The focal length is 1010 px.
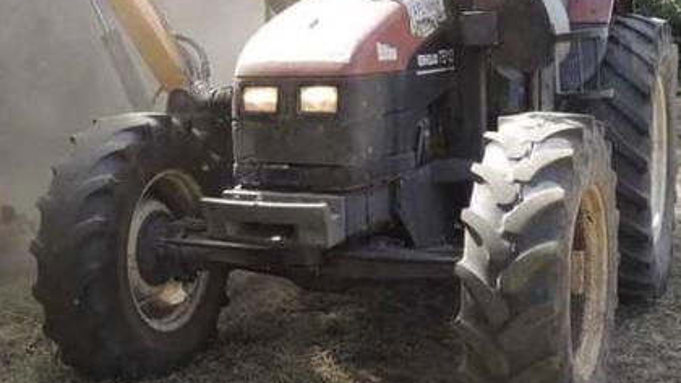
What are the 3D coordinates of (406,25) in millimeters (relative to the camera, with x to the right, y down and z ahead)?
(247, -627, 3813)

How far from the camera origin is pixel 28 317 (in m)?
5.18

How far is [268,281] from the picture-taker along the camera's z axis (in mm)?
5708

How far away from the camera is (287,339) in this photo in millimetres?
4738

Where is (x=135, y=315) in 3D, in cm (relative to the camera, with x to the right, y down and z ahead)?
(-84, 50, 414)

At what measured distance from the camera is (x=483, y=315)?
3226mm

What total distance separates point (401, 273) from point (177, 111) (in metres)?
1.46

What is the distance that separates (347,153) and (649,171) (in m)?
2.09

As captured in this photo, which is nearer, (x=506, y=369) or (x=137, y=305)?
(x=506, y=369)

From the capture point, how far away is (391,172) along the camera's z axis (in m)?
3.86

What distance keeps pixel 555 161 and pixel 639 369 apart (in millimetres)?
1467

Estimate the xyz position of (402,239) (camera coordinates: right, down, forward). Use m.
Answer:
(0.24, 0.19, 4.05)

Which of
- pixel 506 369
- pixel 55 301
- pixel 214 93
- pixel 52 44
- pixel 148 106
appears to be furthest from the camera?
pixel 52 44

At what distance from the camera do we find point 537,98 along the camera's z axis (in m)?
4.60

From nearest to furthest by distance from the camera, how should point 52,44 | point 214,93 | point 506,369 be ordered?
point 506,369
point 214,93
point 52,44

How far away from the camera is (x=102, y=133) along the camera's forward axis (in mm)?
4233

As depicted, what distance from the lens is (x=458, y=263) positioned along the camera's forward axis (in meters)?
3.31

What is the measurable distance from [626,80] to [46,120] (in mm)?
5701

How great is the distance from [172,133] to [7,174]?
4775mm

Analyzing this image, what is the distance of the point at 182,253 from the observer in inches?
165

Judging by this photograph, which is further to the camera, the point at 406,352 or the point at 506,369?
the point at 406,352

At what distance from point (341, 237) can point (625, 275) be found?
2096 millimetres
